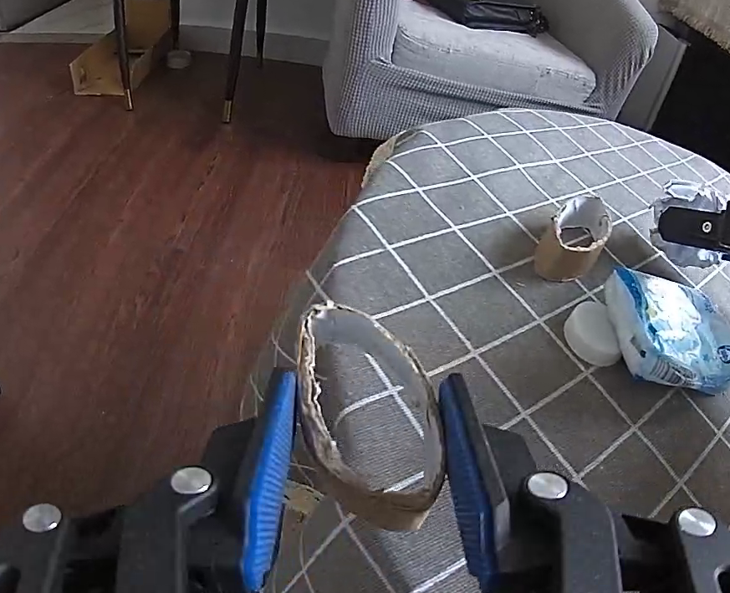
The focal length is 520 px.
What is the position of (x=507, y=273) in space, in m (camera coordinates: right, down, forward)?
(0.068, -0.010, 0.240)

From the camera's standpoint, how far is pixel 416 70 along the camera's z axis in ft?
3.201

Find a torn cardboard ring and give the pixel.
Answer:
[370,421]

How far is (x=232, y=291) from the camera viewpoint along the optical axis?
0.892 meters

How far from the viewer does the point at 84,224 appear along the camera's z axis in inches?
36.87

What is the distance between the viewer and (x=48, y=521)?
0.062 meters

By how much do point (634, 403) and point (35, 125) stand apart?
149.2cm

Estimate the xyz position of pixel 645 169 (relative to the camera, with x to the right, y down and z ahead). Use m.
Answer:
(0.222, -0.097, 0.354)

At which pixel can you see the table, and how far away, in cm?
[538,170], 31.2 cm

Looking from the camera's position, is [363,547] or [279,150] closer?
[363,547]

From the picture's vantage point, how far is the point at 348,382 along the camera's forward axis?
0.184 metres

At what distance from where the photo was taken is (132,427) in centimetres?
68.2

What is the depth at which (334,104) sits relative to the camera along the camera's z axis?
108.2cm

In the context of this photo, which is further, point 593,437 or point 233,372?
point 233,372

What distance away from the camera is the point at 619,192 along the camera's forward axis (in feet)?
1.042

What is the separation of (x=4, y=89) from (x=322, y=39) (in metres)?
1.091

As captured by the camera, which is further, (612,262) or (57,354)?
(57,354)

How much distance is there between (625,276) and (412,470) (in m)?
0.130

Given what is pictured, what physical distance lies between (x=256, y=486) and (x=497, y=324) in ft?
0.514
